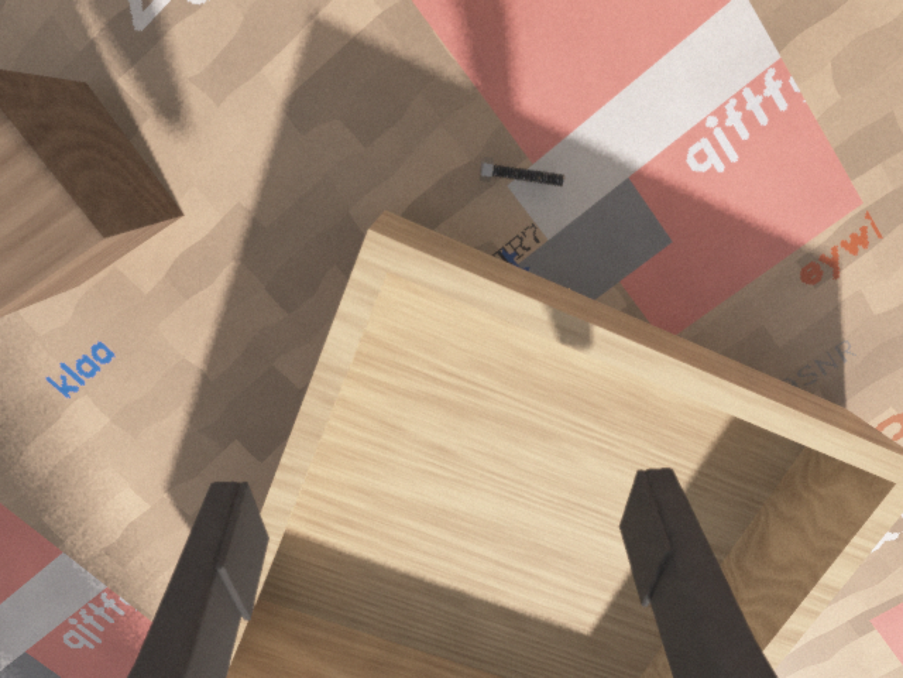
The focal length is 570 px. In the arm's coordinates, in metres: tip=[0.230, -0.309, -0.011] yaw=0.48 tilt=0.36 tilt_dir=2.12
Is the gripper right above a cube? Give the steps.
Cube: pixel (67, 189)
Going straight down, the gripper lands at: (445, 385)
Offset right in the picture ≈ -0.067 m
Offset up in the picture ≈ 0.053 m
Picture right, in the arm's axes = (cos(yaw), sin(yaw)) = (cos(0.48), sin(0.48)) = (0.887, 0.462)
Picture up, in the arm's axes = (-sin(yaw), cos(yaw)) = (-0.462, 0.887)
Move = offset right × picture right + offset up × picture up = -0.067 × (0.887, 0.462) + 0.053 × (-0.462, 0.887) = (-0.084, 0.016) m
Goal = tip + move = (0.230, -0.309) + (-0.084, 0.016) = (0.146, -0.293) m
Length of the move = √((-0.084)² + 0.016²) = 0.086 m
Lined up (within 0.02 m)? 0.086 ≥ 0.02, so no
